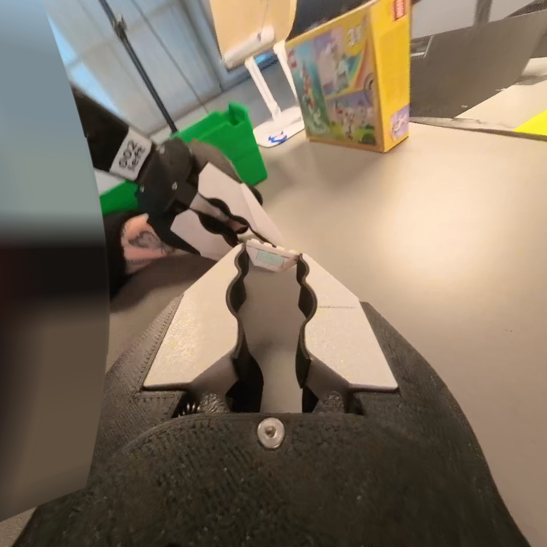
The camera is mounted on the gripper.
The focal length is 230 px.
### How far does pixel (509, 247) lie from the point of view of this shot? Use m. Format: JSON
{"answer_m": 0.159}

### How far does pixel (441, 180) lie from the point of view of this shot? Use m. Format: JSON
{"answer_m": 0.229}

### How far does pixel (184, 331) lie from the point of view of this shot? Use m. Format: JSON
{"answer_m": 0.080}

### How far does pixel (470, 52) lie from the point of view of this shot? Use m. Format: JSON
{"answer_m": 0.334}

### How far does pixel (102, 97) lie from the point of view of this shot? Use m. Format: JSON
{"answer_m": 2.203}

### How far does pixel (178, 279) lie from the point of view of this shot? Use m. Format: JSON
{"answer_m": 0.301}

